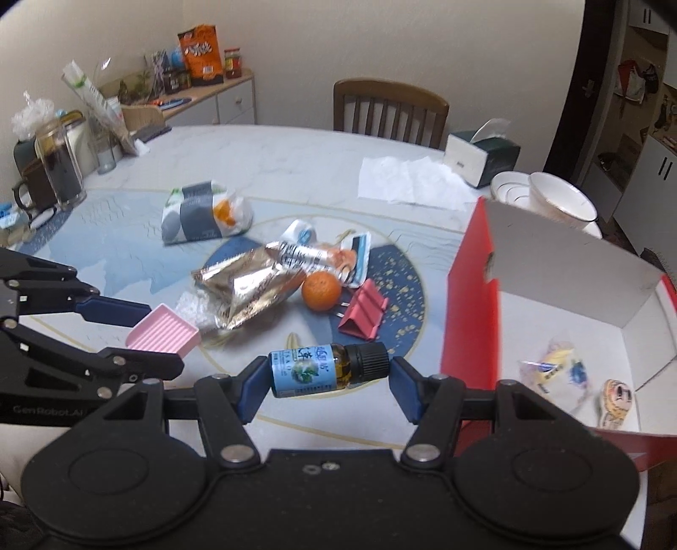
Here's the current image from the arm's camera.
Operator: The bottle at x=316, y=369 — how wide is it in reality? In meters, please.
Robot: 0.021
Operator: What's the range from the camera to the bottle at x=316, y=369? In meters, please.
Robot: 0.137
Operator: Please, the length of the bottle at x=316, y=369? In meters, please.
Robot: 0.053
